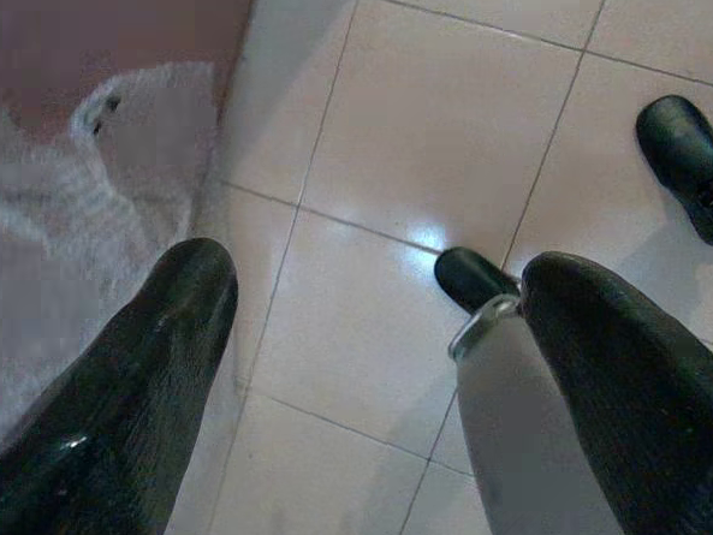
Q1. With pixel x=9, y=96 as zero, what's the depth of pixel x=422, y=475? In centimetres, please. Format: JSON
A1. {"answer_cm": 39.0}

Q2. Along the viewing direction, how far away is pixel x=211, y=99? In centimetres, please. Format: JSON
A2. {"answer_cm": 56.5}

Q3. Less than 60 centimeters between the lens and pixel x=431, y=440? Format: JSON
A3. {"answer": false}

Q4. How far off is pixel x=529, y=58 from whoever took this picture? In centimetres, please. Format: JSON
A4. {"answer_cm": 58.3}

